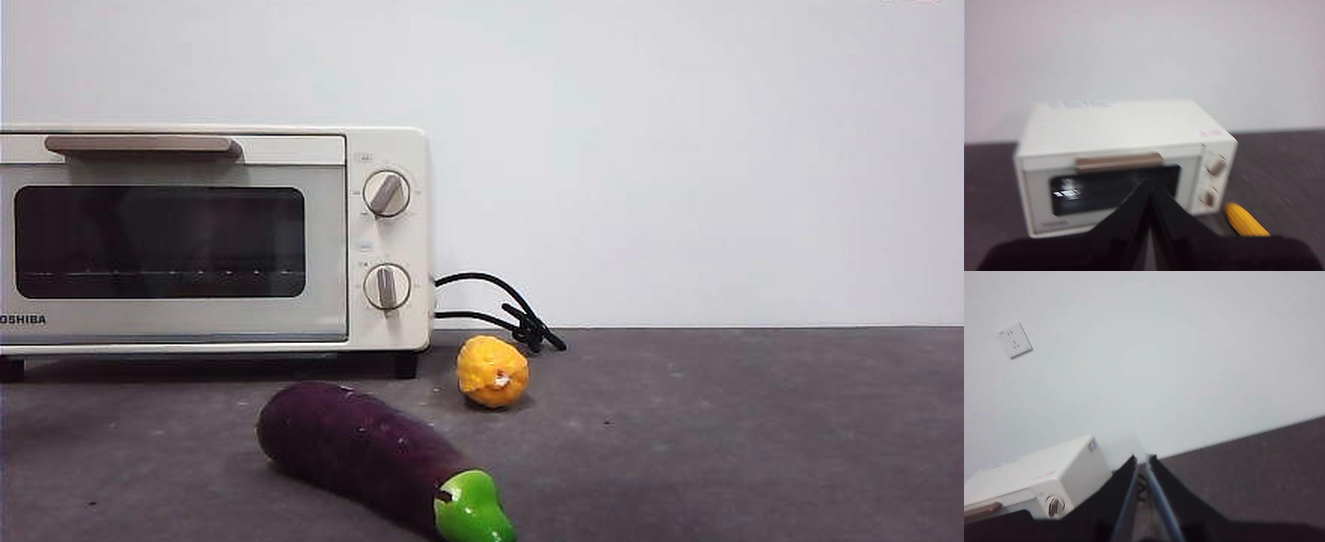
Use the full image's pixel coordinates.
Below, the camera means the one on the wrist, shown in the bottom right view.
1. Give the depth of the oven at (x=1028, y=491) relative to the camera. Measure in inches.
22.5 inches
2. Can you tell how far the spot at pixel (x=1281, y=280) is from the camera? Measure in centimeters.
73.7 centimeters
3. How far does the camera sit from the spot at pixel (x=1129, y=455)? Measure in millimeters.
968 millimeters
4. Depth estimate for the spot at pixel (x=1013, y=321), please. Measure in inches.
34.0 inches
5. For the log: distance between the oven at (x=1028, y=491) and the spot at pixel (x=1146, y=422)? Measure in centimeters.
43.1 centimeters
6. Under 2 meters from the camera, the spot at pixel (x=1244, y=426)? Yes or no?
Yes
